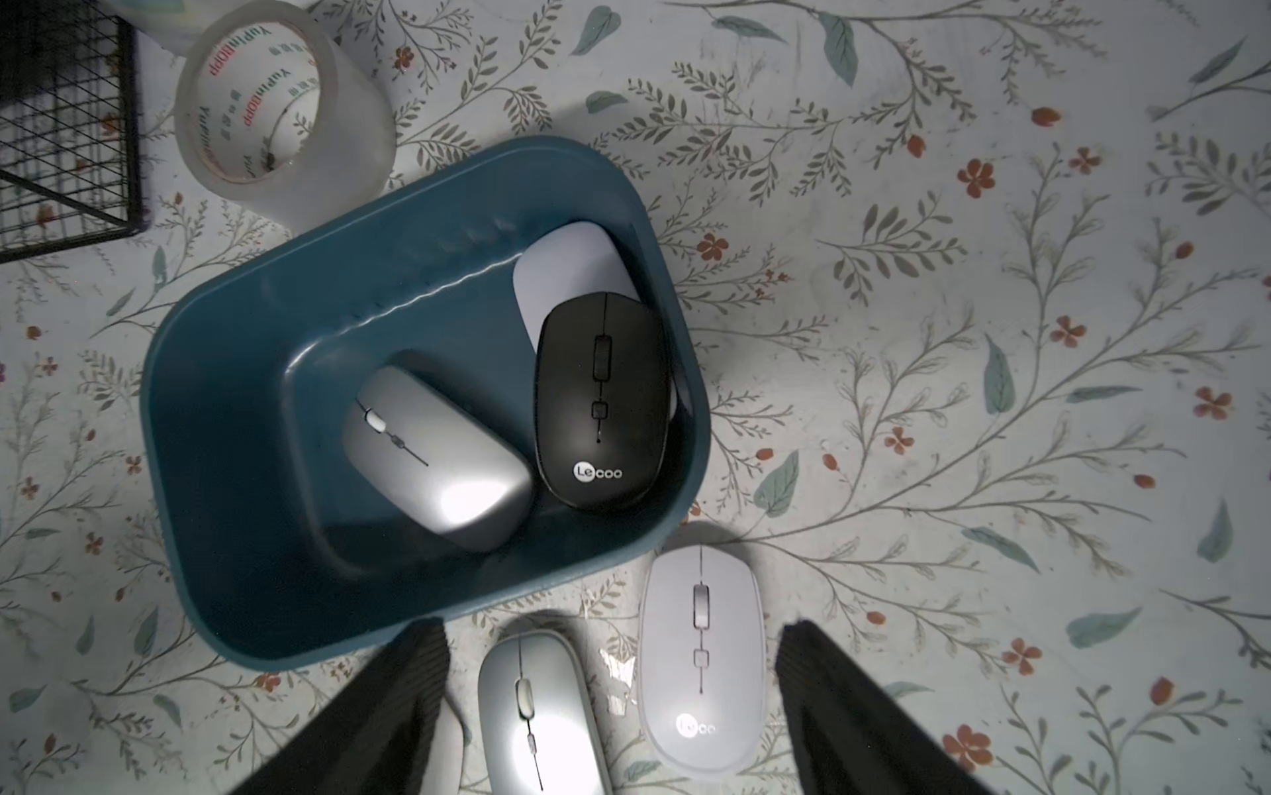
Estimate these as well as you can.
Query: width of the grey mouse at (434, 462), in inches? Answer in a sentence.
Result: The breadth of the grey mouse at (434, 462) is about 2.2 in.
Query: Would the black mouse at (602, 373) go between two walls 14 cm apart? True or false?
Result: true
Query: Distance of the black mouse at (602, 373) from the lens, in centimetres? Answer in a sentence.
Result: In camera coordinates, the black mouse at (602, 373) has a depth of 17.9 cm.
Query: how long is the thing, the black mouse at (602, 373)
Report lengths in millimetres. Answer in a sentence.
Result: Judging from the image, the black mouse at (602, 373) is about 87 mm long.
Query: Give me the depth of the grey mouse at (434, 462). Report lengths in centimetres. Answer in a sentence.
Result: Along the camera's viewing axis, the grey mouse at (434, 462) is 22.1 cm out.
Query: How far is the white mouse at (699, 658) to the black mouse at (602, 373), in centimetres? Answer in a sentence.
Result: The vector from the white mouse at (699, 658) to the black mouse at (602, 373) has a length of 12.8 cm.
